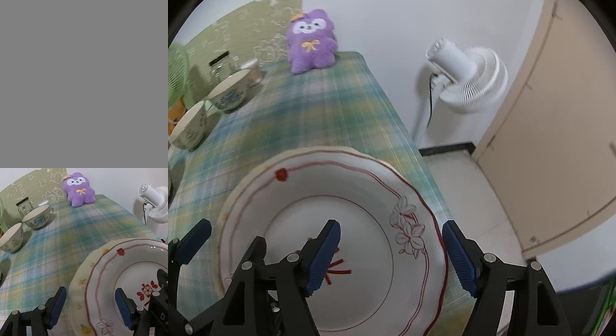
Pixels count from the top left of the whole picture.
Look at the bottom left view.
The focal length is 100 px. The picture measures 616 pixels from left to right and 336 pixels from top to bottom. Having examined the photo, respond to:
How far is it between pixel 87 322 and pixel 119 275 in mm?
78

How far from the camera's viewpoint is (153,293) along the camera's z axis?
2.32 inches

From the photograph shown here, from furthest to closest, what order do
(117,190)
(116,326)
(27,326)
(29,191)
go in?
(117,190), (29,191), (27,326), (116,326)

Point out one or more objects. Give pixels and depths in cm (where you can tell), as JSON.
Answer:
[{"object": "glass jar", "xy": [23, 206]}, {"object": "purple plush toy", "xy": [79, 189], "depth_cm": 38.1}, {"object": "green plaid cloth", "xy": [61, 242], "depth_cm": 26.2}, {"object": "white fan", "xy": [160, 204], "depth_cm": 39.9}, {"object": "pale yellow plate", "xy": [79, 284], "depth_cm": 12.2}]

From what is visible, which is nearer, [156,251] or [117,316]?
[117,316]

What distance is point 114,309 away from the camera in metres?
0.10

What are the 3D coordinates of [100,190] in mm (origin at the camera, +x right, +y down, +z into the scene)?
(92, -392, 511)

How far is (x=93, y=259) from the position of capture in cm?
14.6

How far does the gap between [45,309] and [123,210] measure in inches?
15.04

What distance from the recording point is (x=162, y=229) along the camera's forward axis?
84.7 centimetres

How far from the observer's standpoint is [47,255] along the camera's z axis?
0.24 metres

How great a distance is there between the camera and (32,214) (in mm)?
358

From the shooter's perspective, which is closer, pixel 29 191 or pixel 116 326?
pixel 116 326

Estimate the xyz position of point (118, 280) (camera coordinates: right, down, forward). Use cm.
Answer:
(5.0, 4.0, 12.7)

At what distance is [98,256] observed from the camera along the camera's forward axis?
5.80 inches

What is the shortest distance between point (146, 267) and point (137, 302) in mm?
60

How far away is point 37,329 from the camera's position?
0.04 meters

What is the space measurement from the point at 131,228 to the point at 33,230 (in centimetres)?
37.2
